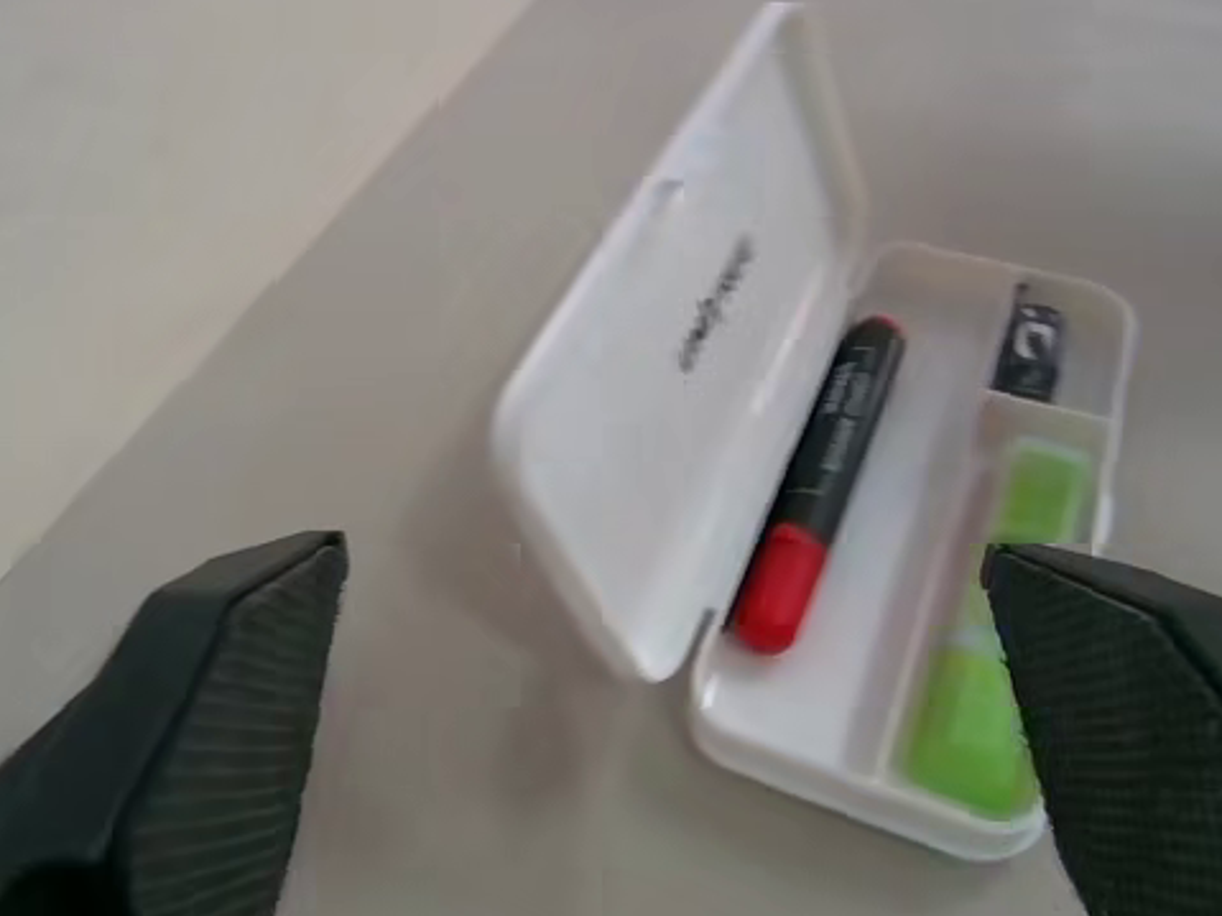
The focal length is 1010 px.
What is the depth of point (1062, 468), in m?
0.269
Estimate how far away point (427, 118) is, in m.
0.403
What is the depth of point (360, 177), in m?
0.382
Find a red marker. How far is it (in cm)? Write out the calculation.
Location: (774, 598)
Endpoints: (785, 471), (847, 494)
Size in pixels = sqrt((847 - 785)^2 + (494 - 471)^2) = 66 px
Physical size ≈ 1.7 cm
Distance from the camera = focal length * physical size / size in pixels = 1010 * 1.7 / 66 = 26.0 cm
